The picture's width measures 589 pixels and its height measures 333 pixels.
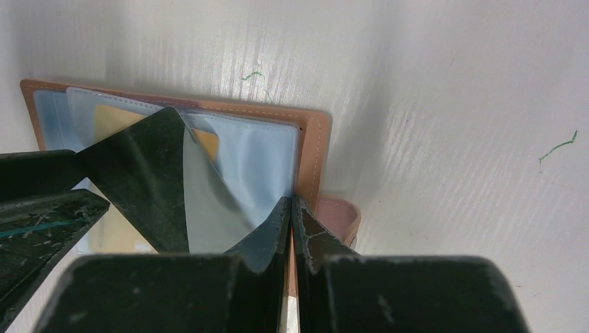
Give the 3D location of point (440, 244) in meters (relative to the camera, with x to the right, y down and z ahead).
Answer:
(0.073, 0.038, 0.148)

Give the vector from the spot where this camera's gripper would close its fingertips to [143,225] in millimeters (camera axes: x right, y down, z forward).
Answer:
(-76, 14, 6)

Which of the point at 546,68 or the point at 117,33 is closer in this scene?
the point at 546,68

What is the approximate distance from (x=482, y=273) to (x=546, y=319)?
0.17m

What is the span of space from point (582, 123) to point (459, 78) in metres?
0.05

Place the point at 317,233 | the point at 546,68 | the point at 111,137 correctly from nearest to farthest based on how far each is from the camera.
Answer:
the point at 317,233
the point at 546,68
the point at 111,137

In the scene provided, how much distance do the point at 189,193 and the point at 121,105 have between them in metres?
0.05

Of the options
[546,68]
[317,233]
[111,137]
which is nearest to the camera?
[317,233]

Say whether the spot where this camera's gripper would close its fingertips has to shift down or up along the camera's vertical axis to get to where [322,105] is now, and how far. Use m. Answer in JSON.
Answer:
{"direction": "up", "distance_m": 0.045}

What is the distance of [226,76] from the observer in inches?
5.52

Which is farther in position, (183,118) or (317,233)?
(183,118)

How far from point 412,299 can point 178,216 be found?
0.14 metres

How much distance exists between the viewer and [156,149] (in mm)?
143

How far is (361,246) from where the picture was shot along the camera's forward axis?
6.17 inches

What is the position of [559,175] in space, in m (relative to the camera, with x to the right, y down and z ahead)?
(0.115, 0.004, 0.128)

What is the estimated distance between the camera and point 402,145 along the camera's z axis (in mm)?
136

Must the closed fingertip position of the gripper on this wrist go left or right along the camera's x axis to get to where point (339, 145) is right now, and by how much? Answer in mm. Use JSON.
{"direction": "right", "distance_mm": 23}

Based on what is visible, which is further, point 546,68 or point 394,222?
point 394,222

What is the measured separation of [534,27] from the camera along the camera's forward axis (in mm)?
112

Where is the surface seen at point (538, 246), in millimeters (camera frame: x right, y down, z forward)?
(115, 37, 140)

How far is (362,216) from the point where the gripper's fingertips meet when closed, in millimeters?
37

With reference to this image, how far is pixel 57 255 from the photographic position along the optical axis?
0.11 metres

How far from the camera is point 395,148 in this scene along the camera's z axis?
137 millimetres

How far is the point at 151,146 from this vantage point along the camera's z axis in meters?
0.14

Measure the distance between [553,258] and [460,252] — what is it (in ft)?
0.13

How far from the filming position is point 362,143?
13.9 cm

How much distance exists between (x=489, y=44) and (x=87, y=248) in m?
0.23
